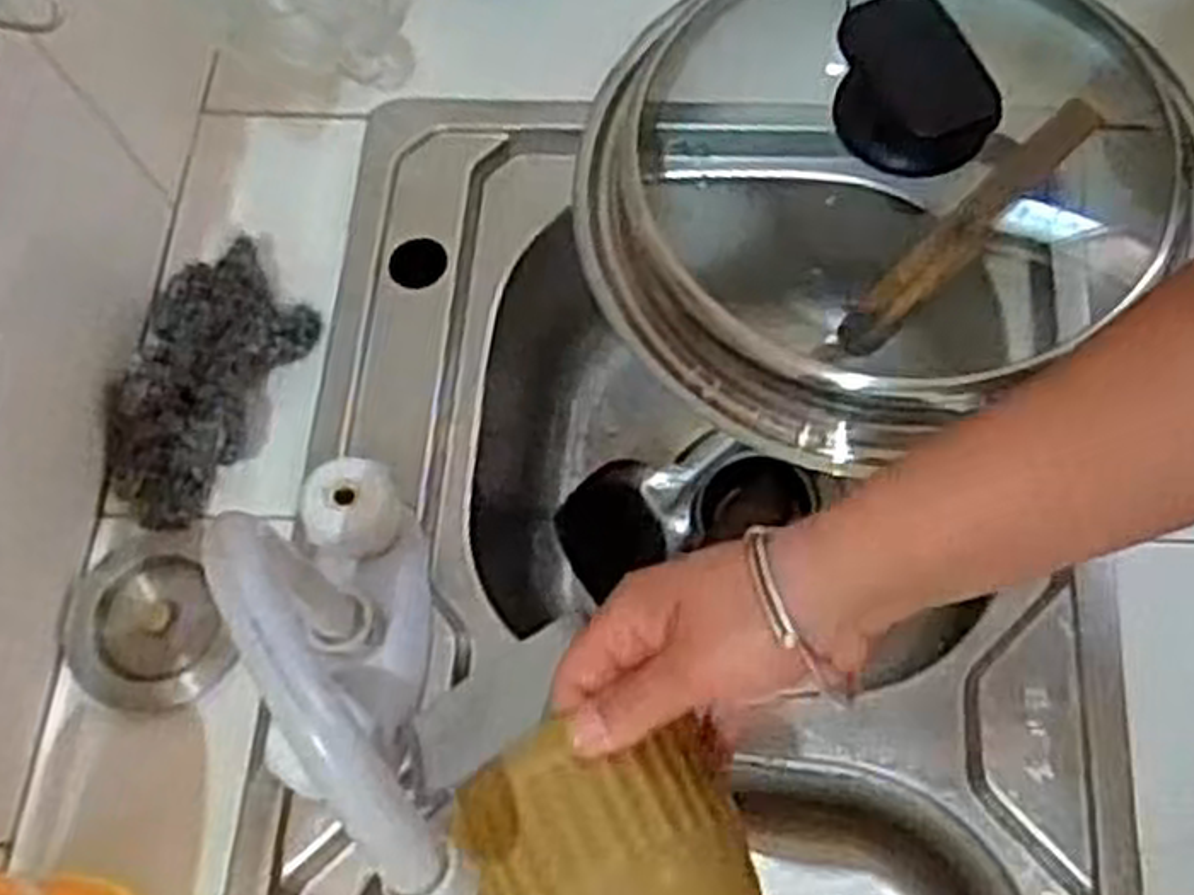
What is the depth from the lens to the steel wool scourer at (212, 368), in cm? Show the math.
Opposite edges: (263, 253), (108, 508)
True span across the view ≈ 15.2 cm
Span in the image = √((263 − 108)² + (508 − 253)²) = 298 px
Focal length ≈ 1310 px
Distance from the camera = focal length × true span ÷ span in the image = 1310 × 15.2 ÷ 298 = 66.8 cm
